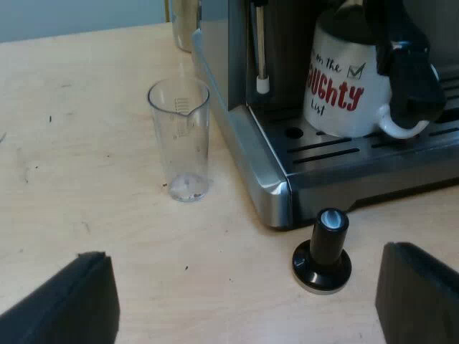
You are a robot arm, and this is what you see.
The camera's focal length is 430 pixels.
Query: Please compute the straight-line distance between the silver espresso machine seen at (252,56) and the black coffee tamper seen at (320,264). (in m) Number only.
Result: 0.201
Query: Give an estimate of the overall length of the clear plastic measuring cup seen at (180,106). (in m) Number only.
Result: 0.119
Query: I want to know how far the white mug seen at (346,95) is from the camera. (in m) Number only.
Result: 0.378
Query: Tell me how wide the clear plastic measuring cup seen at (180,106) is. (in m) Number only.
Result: 0.045
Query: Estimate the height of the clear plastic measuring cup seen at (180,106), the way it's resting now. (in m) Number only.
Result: 0.112
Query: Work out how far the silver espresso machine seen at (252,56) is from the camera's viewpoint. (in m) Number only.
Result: 0.410
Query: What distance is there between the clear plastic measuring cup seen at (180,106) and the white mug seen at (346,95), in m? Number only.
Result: 0.145
